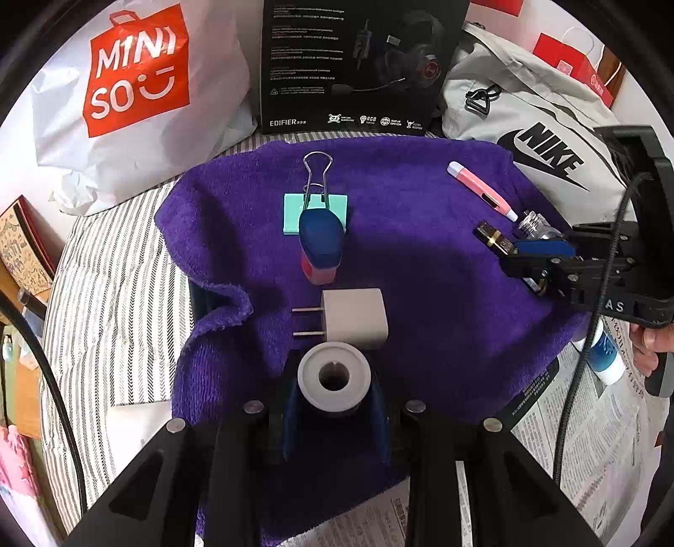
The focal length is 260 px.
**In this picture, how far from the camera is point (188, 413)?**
7.8 cm

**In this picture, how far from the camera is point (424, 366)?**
13.4 cm

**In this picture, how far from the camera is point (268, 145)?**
16.7 cm

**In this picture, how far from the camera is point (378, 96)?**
22.5 cm

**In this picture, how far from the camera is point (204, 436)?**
6.6 cm

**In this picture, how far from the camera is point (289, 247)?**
16.3 cm

